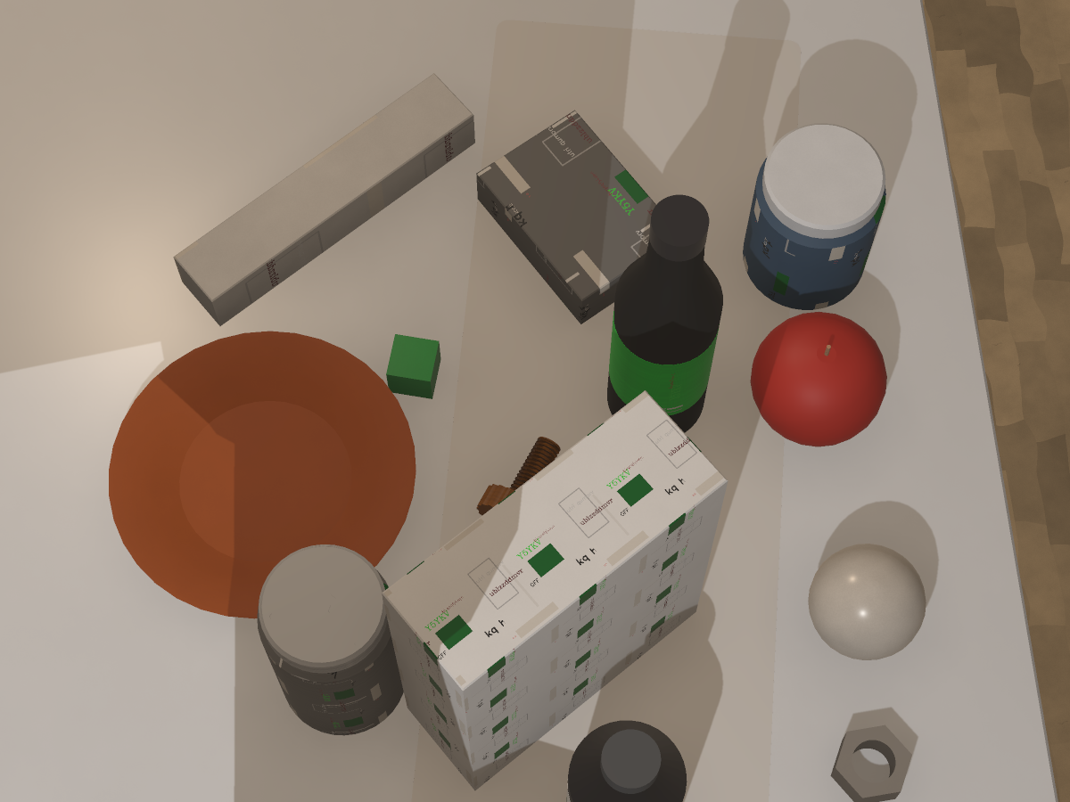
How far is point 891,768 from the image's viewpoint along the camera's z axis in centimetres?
118.5

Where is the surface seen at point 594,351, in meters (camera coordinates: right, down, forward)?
(0.037, -0.031, 1.291)

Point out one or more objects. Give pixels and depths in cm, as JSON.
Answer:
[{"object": "bottle", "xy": [626, 765], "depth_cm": 104.1}, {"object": "plate", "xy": [258, 465], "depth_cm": 125.8}]

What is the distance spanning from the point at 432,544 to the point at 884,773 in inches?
11.63

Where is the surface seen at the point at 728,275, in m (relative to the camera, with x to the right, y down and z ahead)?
(0.122, -0.079, 1.311)

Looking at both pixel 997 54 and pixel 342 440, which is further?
pixel 997 54

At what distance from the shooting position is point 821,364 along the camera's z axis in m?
1.207

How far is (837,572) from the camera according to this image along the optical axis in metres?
1.174

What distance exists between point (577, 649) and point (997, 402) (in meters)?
0.994

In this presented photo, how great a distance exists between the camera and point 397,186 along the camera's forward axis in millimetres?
1318

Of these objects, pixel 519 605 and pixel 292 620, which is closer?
pixel 519 605

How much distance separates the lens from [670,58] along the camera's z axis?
137.3cm

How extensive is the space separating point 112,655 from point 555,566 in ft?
1.115

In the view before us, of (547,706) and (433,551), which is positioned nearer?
(547,706)

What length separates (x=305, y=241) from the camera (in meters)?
1.289

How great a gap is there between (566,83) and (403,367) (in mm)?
239

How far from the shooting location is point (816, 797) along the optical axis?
1.184 meters

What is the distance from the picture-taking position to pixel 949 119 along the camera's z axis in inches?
82.47
